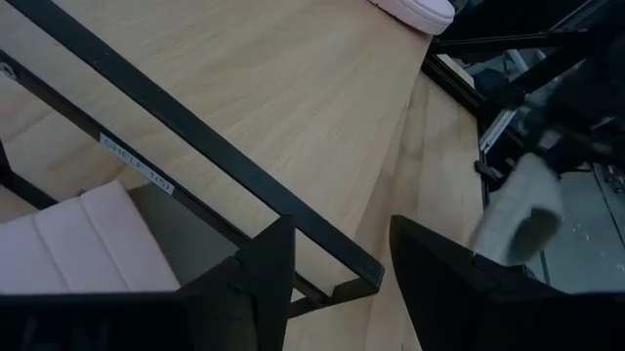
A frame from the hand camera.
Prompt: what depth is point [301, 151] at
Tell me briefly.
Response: The scene depth at point [301, 151] is 0.191 meters.

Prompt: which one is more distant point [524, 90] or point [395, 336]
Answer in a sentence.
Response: Of point [524, 90] and point [395, 336], the more remote from the camera is point [524, 90].

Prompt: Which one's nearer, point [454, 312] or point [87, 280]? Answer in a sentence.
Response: Between point [87, 280] and point [454, 312], the nearer to the camera turns out to be point [454, 312].

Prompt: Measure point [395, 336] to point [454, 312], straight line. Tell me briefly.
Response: Between point [395, 336] and point [454, 312], the distance is 0.317 meters.

